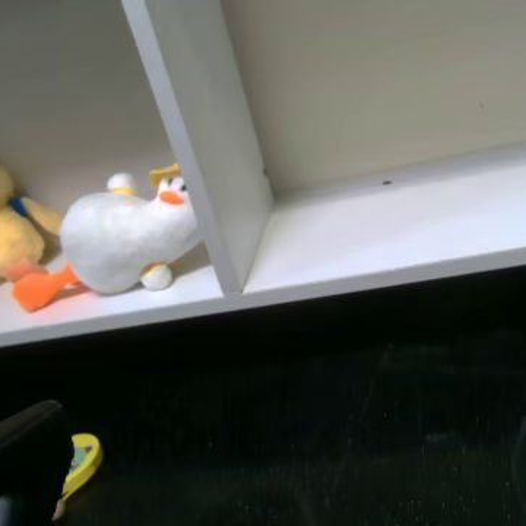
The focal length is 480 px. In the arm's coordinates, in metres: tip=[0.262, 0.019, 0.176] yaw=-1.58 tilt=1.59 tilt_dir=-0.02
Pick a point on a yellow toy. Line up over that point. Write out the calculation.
Yellow toy: pixel (84, 463)
Where the gripper would land: below the picture
Gap right in the picture ≈ -0.191 m
Gap up in the picture ≈ 0.149 m
Picture right, in the arm's axes = (cos(yaw), sin(yaw)) = (cos(-1.58), sin(-1.58)) = (-0.009, -1.000)
Picture up, in the arm's axes = (-sin(yaw), cos(yaw)) = (1.000, -0.009)
Move = gap right × picture right + gap up × picture up = -0.191 × (-0.009, -1.000) + 0.149 × (1.000, -0.009) = (0.151, 0.190) m
Target = tip + move = (0.262, 0.019) + (0.151, 0.190) = (0.413, 0.209) m
Distance to move = √(0.151² + 0.190²) = 0.243 m
Lined up to begin with (within 0.02 m)? 0.243 ≥ 0.02, so no
